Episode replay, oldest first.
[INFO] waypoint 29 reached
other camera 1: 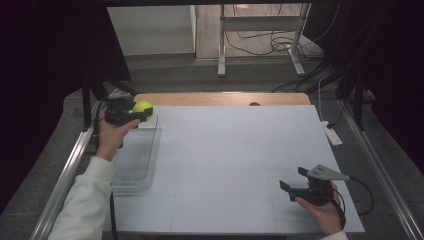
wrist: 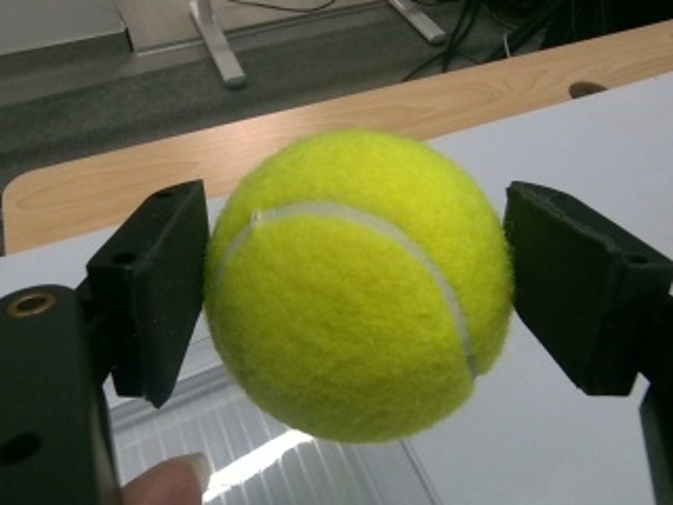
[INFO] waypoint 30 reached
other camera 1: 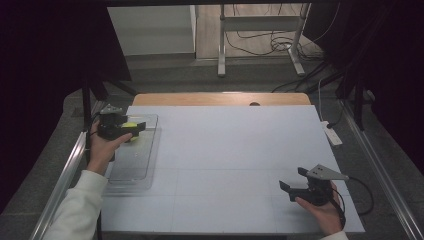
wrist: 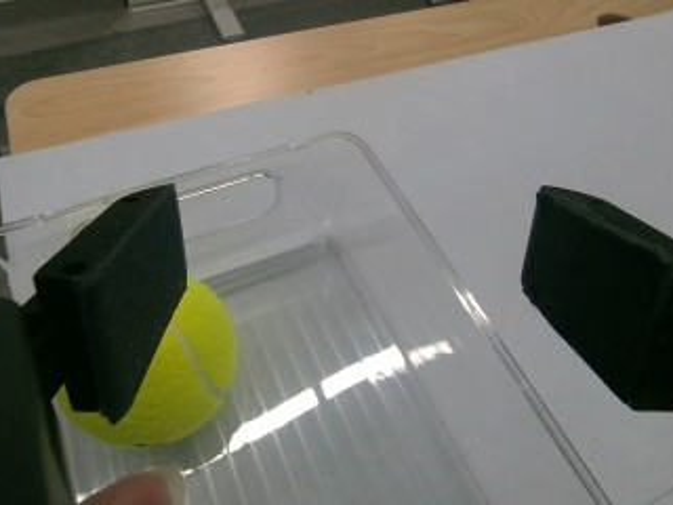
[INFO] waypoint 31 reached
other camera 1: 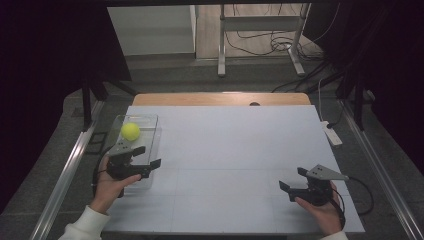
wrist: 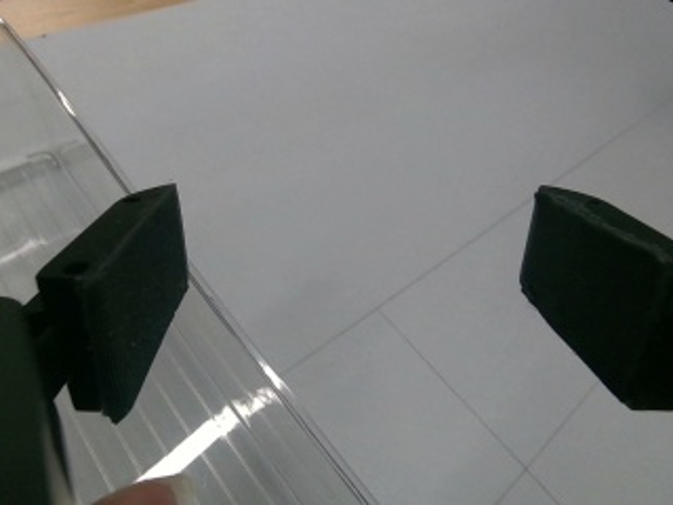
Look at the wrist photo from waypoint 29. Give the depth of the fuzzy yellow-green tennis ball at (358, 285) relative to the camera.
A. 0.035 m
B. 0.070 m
B.
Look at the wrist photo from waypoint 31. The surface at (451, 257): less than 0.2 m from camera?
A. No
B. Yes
A.
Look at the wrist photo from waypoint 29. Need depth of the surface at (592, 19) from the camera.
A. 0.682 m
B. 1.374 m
B.
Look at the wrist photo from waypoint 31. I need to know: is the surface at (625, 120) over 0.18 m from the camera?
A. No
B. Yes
B.
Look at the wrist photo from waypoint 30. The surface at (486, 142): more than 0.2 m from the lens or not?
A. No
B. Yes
B.
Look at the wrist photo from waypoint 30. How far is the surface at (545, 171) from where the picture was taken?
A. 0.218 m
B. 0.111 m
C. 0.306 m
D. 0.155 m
C.
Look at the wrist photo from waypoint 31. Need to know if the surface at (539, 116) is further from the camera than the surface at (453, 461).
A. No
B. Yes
B.
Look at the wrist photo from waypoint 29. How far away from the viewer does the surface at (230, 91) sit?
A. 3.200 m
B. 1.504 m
B.
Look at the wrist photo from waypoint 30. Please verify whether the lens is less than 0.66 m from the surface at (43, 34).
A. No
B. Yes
A.
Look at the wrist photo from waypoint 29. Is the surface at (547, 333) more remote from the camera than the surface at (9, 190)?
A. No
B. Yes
A.
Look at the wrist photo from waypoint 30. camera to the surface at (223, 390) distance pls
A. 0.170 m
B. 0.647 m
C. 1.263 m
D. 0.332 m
A.
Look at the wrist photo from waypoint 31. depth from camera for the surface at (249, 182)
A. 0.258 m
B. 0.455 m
A.
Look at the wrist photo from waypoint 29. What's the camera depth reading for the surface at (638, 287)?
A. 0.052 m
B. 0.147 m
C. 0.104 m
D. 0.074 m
D.
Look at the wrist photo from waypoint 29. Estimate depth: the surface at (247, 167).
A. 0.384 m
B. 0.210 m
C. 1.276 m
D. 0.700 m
A.
